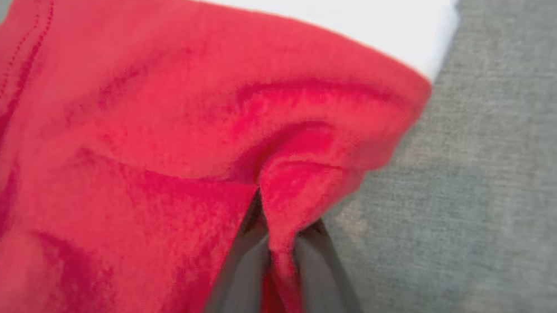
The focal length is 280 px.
I'm wondering how far the point at x=43, y=19 is from the point at x=51, y=41. Give it in mm. Digits only. 16
Could you figure out which of the point at x=373, y=79 and the point at x=51, y=41 is farther away? point at x=51, y=41
Please report the distance between the lens and the point at x=43, y=19. Give it in mm. Digits only. 158
is the point at x=496, y=134 closer than 50 mm to the camera No
How far into the scene is the point at x=369, y=170, counting from the camera in mm? Digits only. 93
Which has more distance from the camera: the point at x=51, y=52 or the point at x=489, y=198? point at x=51, y=52
